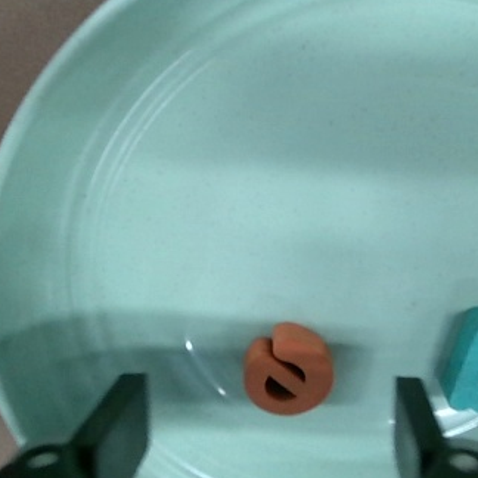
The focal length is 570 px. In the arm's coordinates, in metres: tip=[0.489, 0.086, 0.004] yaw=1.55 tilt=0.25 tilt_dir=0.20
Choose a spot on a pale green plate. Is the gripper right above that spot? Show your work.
Pale green plate: at (388, 106)
Spot straight below the gripper: (274, 401)
Error right in the picture ≈ 0.030 m
Error up in the picture ≈ 0.084 m
Picture right, in the arm's axes = (cos(yaw), sin(yaw)) = (cos(1.55), sin(1.55)) = (0.021, 1.000)
Picture up, in the arm's axes = (-sin(yaw), cos(yaw)) = (-1.000, 0.021)
Move = error right · picture right + error up · picture up = 0.030 · (0.021, 1.000) + 0.084 · (-1.000, 0.021) = (-0.083, 0.032) m
Target = tip + move = (0.489, 0.086) + (-0.083, 0.032) = (0.406, 0.118) m
Length of the move = √((-0.083)² + 0.032²) = 0.089 m
Lined up (within 0.02 m)? 0.089 ≥ 0.02, so no
